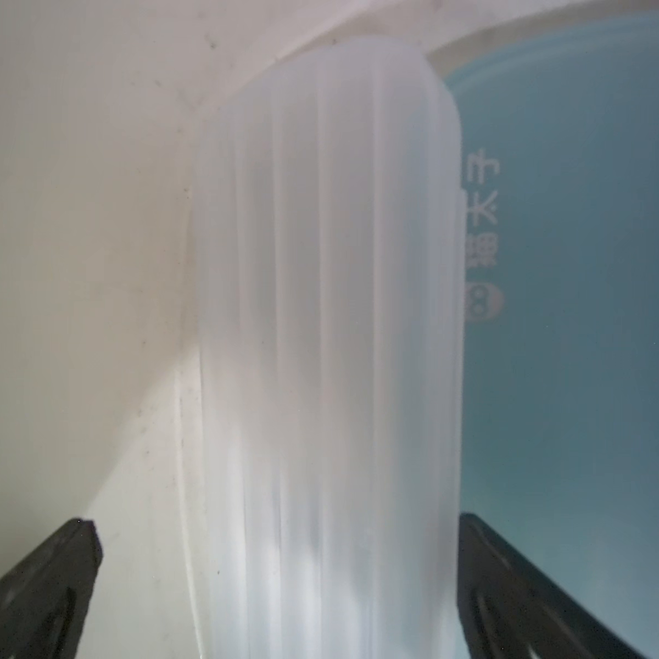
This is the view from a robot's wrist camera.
Prompt: whats the distance gripper tips -> the light blue case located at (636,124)
(Unit: inches) Format: JSON
Response: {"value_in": 4.9}

